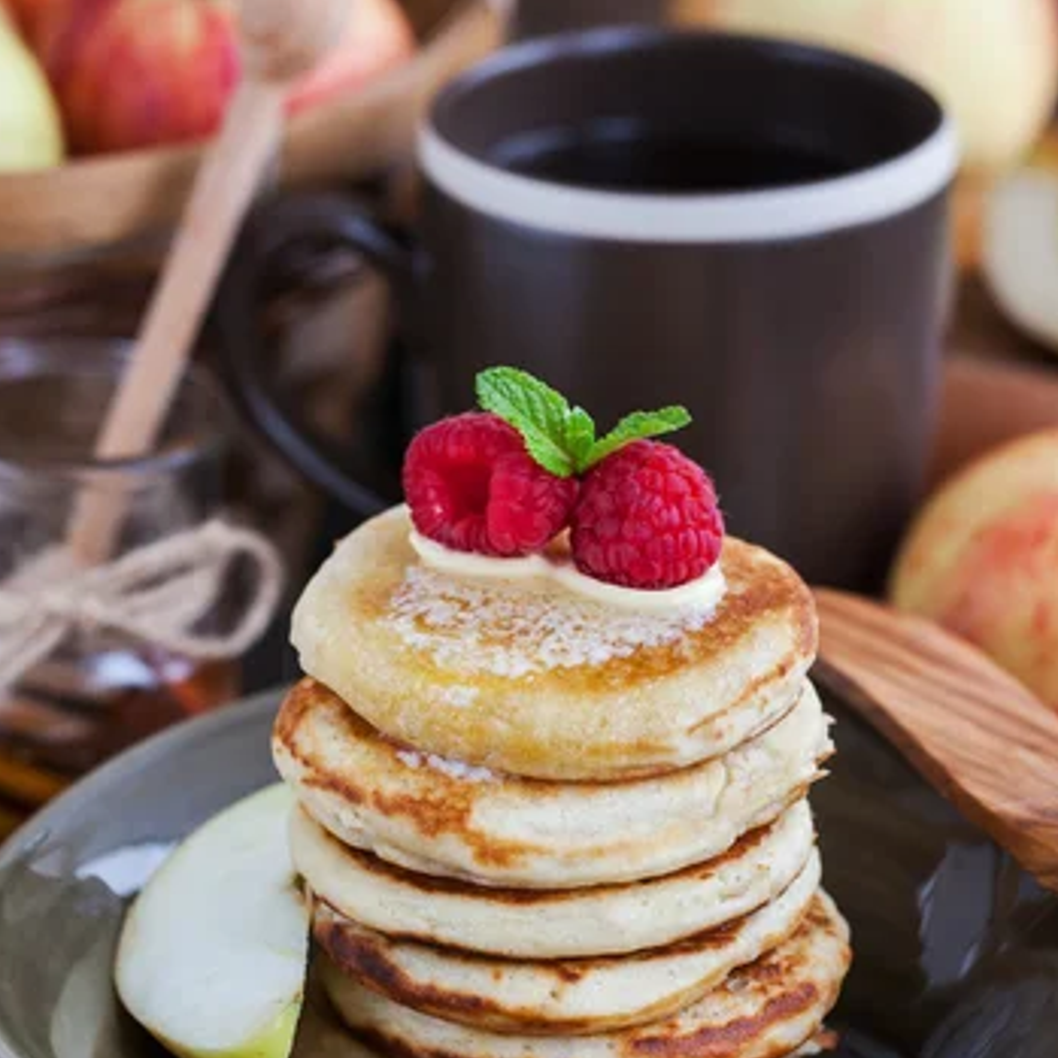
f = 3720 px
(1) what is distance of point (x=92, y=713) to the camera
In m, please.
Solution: 0.620
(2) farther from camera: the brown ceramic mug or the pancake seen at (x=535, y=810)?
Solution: brown ceramic mug
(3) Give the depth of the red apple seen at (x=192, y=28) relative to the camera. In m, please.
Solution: 0.677
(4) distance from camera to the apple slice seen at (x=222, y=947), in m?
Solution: 0.516
